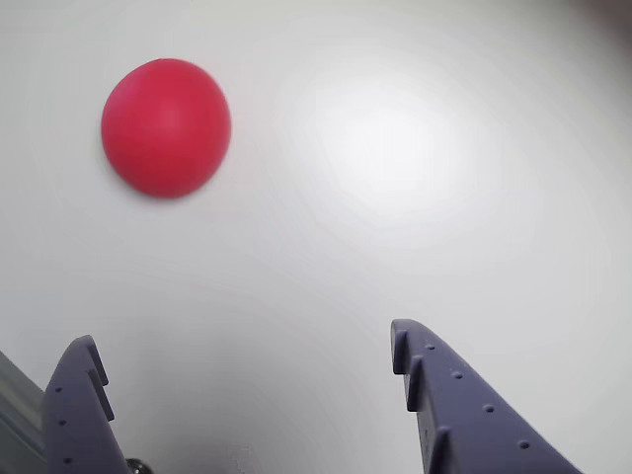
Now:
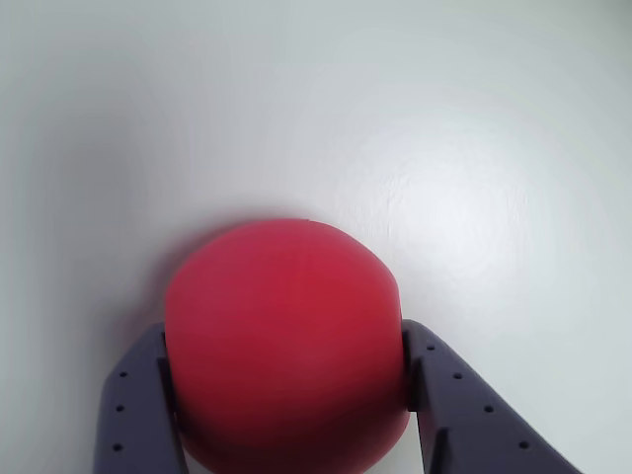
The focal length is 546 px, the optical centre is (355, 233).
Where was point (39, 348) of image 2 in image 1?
[72, 197]
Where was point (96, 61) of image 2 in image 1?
[98, 38]
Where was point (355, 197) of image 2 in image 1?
[235, 77]
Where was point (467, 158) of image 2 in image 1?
[292, 46]
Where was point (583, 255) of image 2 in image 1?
[371, 84]
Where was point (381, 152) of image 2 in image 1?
[247, 52]
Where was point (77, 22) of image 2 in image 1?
[84, 21]
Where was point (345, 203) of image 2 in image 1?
[231, 80]
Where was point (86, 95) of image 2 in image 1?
[94, 56]
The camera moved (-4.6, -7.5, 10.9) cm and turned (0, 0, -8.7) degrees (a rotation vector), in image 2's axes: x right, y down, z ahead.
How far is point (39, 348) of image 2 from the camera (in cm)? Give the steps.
Same point in image 1: (72, 197)
Lens distortion: too large to triangulate
Depth ≈ 13.4 cm
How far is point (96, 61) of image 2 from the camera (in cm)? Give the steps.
Same point in image 1: (98, 38)
Lens distortion: too large to triangulate
Depth ≈ 13.4 cm
